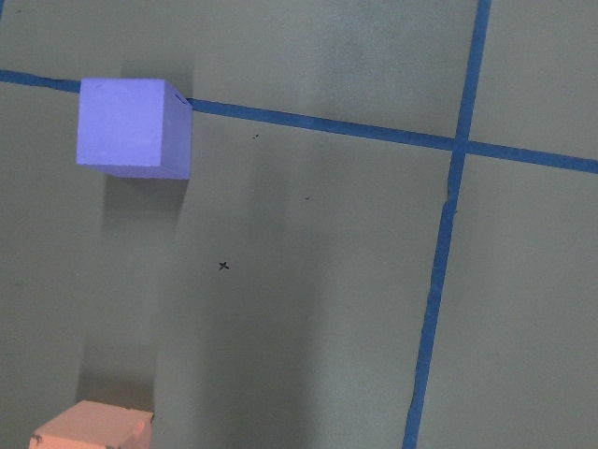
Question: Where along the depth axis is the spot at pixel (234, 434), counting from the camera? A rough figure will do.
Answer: It's roughly 0.33 m from the lens.

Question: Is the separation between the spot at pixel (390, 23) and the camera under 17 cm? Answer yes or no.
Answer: No.

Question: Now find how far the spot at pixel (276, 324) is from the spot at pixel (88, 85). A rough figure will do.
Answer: The distance is about 0.22 m.

